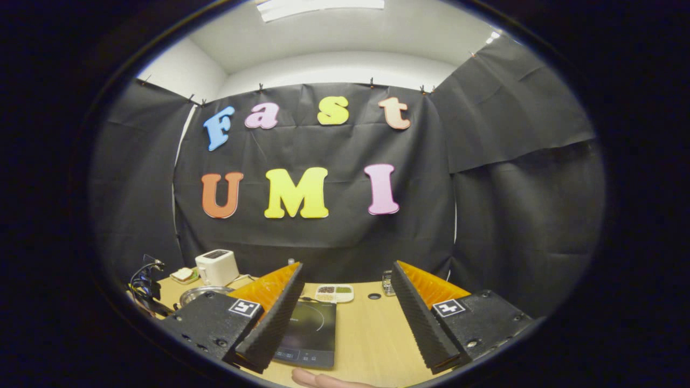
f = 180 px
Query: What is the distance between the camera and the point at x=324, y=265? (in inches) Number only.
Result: 34.7
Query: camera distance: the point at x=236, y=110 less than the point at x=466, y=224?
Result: nope
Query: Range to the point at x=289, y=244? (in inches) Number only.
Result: 34.7
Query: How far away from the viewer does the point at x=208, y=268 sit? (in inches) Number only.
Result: 20.7
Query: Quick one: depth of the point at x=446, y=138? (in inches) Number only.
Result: 36.2
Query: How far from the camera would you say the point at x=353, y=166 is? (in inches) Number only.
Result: 37.3
